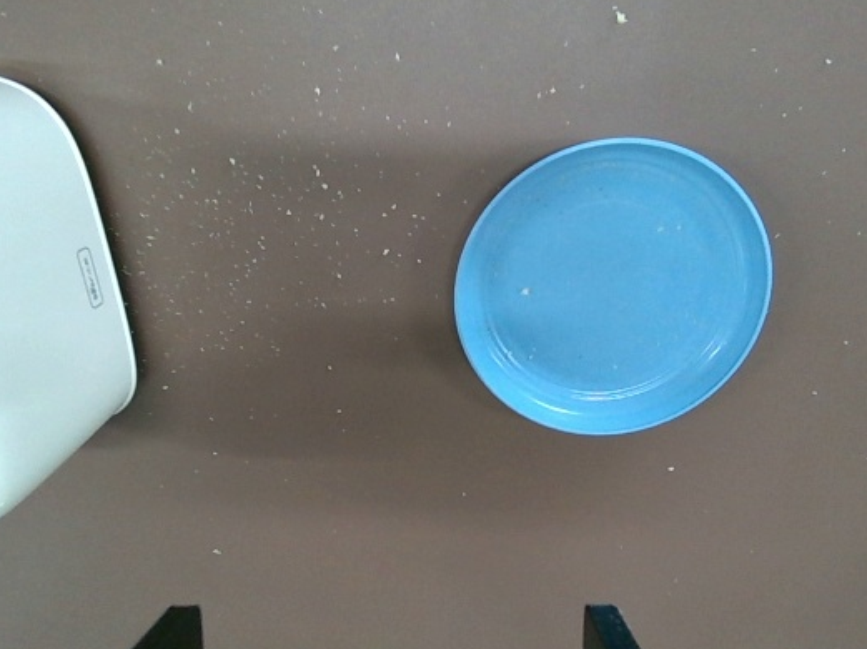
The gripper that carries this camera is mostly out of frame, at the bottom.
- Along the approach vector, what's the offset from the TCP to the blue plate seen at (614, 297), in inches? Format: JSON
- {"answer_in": 10.7}
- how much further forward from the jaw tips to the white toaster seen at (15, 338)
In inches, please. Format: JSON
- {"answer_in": 6.9}
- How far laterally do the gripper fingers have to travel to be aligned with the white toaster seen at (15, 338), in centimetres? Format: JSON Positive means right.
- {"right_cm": -20.9}
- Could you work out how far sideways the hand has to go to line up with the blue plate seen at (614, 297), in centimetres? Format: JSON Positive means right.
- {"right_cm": 12.7}
